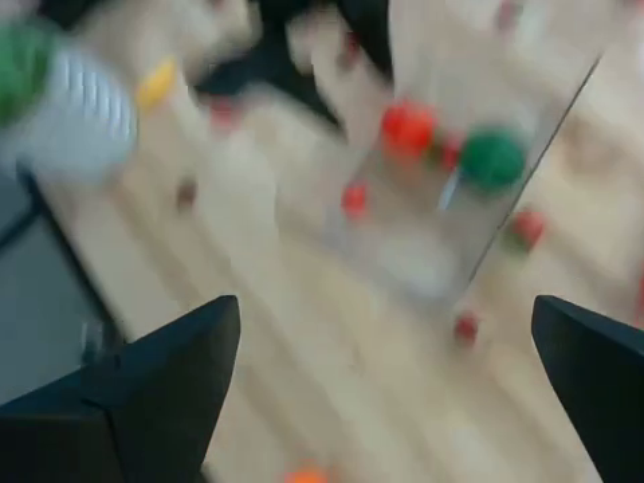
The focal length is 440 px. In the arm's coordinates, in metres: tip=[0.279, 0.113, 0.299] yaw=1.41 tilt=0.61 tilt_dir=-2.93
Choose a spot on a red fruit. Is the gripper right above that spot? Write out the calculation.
Red fruit: at (408, 122)
Going straight down, the gripper lands at: (452, 325)
Gap right in the picture ≈ -0.029 m
Gap up in the picture ≈ 0.182 m
Picture right, in the arm's axes = (cos(yaw), sin(yaw)) = (cos(1.41), sin(1.41)) = (0.160, 0.987)
Picture up, in the arm's axes = (-sin(yaw), cos(yaw)) = (-0.987, 0.160)
Move = gap right × picture right + gap up × picture up = -0.029 × (0.160, 0.987) + 0.182 × (-0.987, 0.160) = (-0.184, 0.000) m
Target = tip + move = (0.279, 0.113) + (-0.184, 0.000) = (0.095, 0.113) m
Distance to move = √((-0.184)² + 0.000²) = 0.184 m
Lined up (within 0.02 m)? 0.184 ≥ 0.02, so no
